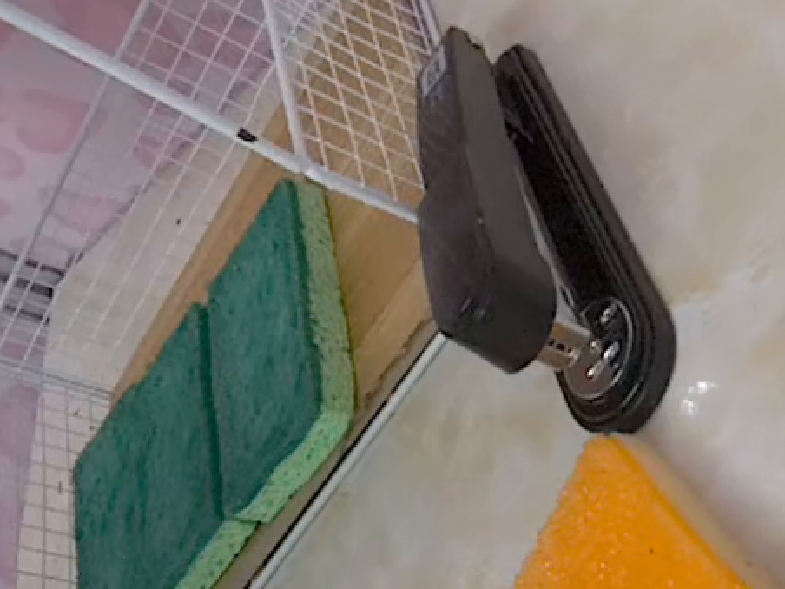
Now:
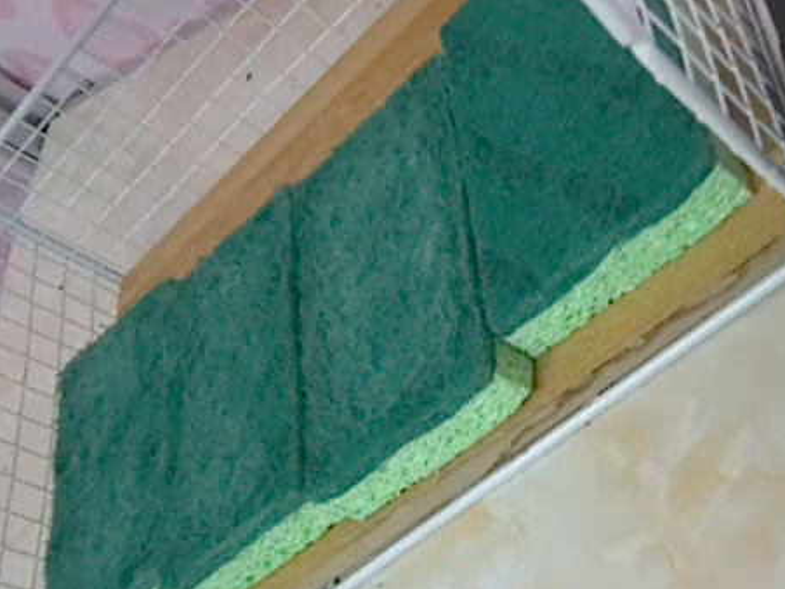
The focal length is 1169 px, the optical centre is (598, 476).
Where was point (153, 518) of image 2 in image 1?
[136, 558]
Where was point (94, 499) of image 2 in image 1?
[100, 554]
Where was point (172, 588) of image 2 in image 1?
out of view
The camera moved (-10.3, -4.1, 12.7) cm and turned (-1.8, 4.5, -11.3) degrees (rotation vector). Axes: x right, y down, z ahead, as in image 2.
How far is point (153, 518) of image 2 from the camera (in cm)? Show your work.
Match in image 1: (136, 558)
Lens distortion: small
Without the rotation = (136, 558) rotated by (1.8, -4.5, 11.3) degrees = (23, 419)
Parallax in x = 23 − 153 = -130 px
Pixels from centre = 23 − 598 = -575 px
Depth = (focal length × move right − pixels from centre × move ahead) ÷ parallax = (1169 × (-10.3) − (-575) × 12.7) ÷ (-130) = (-12040.7 − (-7302.5)) ÷ (-130) = -4738.2 ÷ (-130) = 36.4 cm
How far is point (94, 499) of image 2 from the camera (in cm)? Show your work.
Match in image 1: (100, 554)
Lens distortion: small
Without the rotation = (100, 554) rotated by (1.8, -4.5, 11.3) degrees = (-14, 408)
Parallax in x = -14 − 94 = -108 px
Pixels from centre = -14 − 598 = -612 px
Depth = (focal length × move right − pixels from centre × move ahead) ÷ parallax = (1169 × (-10.3) − (-612) × 12.7) ÷ (-108) = (-12040.7 − (-7772.4)) ÷ (-108) = -4268.3 ÷ (-108) = 39.5 cm
